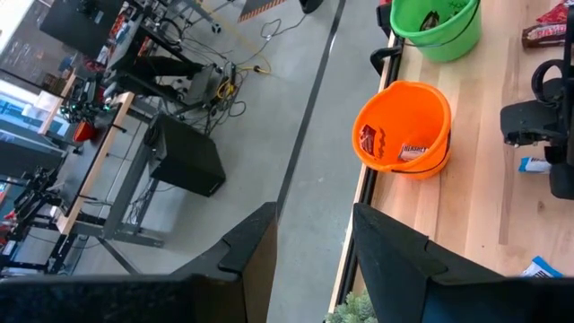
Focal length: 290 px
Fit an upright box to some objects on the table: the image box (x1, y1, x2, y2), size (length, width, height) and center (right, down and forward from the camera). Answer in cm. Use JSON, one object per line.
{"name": "orange bucket", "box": [352, 81, 451, 179], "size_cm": [16.7, 16.3, 13.5], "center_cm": [22.9, -3.8, 53.6]}

